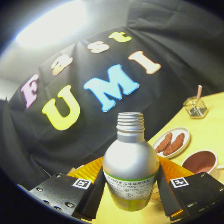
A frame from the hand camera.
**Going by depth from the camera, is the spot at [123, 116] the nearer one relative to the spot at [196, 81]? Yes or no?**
yes

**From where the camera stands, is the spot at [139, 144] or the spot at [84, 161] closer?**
the spot at [139, 144]

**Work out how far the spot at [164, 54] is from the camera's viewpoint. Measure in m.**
0.776 metres

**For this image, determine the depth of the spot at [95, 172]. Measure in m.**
0.095 metres

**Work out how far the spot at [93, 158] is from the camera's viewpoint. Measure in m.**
0.645 metres

